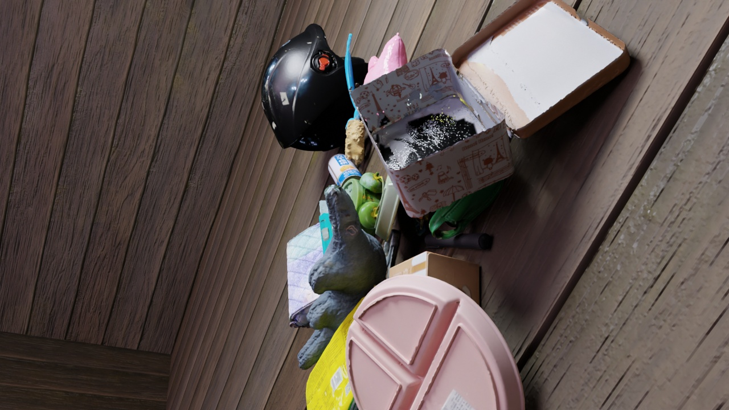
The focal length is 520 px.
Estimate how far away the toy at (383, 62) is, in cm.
93.7
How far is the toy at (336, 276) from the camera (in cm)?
79.0
